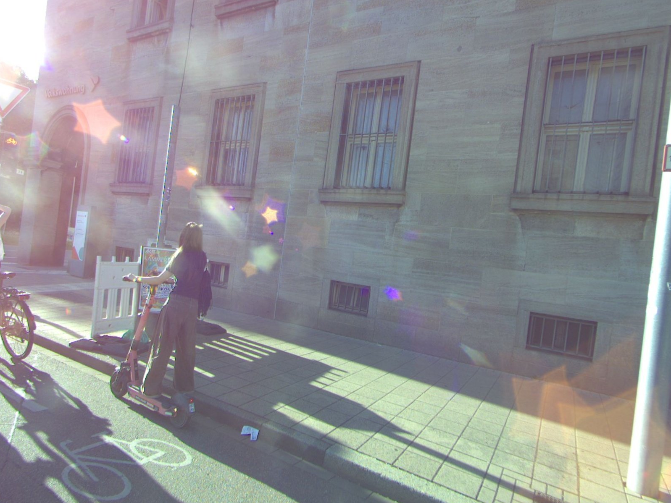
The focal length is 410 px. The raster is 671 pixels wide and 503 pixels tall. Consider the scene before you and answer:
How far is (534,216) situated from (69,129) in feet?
46.0

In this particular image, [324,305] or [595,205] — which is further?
[324,305]

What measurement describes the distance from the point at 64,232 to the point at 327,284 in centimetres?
1139

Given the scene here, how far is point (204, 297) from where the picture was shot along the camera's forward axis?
3935 mm

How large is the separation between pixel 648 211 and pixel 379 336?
4102 mm

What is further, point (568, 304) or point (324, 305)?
point (324, 305)

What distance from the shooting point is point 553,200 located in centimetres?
608

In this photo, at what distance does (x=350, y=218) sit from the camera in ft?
25.2

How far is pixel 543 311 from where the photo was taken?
6123 millimetres

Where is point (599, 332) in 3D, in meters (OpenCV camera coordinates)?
(3.57, 1.06, 5.81)

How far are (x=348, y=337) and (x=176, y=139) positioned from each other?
4238mm

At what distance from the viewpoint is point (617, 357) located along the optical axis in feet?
18.6

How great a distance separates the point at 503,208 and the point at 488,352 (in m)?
2.12

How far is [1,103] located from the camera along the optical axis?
26.3ft

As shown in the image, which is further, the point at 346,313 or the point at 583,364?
the point at 346,313

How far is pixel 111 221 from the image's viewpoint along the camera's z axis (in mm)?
11093

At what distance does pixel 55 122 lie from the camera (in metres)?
12.9

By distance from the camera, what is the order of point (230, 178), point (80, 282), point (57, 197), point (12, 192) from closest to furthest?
point (230, 178), point (80, 282), point (57, 197), point (12, 192)

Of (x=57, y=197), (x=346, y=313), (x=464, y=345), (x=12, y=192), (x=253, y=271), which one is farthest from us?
(x=12, y=192)

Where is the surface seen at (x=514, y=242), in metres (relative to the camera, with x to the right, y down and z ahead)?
(2.67, -0.12, 6.37)

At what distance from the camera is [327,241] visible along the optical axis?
788cm

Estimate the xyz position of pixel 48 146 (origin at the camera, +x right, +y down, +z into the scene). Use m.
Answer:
(-9.44, -3.32, 13.23)

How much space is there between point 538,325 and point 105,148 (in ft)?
37.8
